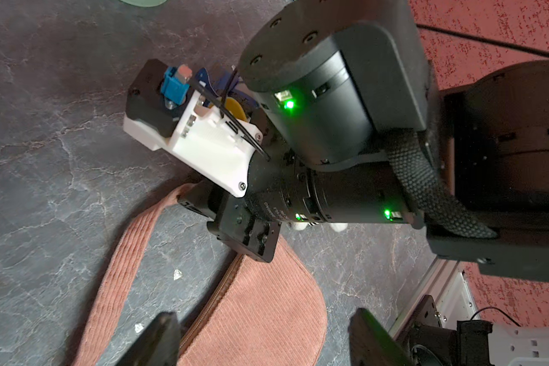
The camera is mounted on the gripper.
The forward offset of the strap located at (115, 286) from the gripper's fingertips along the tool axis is 9.1 cm.
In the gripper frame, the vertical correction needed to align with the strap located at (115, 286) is 8.8 cm down.
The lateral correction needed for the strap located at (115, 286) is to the left.
